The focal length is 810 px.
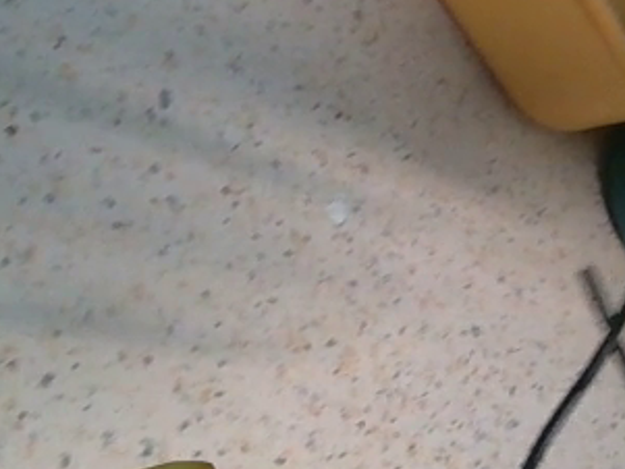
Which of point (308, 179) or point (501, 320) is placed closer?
point (308, 179)

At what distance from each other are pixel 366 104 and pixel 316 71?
22mm

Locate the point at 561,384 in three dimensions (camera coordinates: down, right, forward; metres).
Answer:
(0.060, 0.099, 0.314)

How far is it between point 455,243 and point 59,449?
0.494 ft

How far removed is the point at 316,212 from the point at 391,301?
40 mm

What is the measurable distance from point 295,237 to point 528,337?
11.5 centimetres

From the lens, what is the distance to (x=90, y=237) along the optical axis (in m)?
0.204

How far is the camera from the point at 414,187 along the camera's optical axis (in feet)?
0.915

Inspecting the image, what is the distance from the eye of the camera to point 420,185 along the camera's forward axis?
28.1 cm

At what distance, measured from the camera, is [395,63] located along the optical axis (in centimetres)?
28.3

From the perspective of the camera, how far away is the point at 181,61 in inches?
8.99

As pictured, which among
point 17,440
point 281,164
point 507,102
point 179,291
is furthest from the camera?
point 507,102

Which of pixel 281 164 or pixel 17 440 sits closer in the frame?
pixel 17 440

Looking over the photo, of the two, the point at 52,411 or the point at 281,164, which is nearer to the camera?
the point at 52,411

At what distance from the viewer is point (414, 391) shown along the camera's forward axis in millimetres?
263

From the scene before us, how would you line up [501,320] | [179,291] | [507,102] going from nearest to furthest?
[179,291] < [501,320] < [507,102]

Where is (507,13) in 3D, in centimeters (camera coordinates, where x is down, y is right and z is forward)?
(-7.9, 7.0, 28.1)

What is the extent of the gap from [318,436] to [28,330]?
8.6 centimetres

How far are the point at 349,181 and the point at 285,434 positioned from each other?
8.1 centimetres

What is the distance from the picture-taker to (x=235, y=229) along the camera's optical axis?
231mm

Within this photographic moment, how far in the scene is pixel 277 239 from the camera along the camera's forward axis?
0.783ft

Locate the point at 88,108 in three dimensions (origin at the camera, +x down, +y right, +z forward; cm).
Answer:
(-3.1, -5.4, 20.9)

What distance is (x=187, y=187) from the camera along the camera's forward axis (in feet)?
0.733
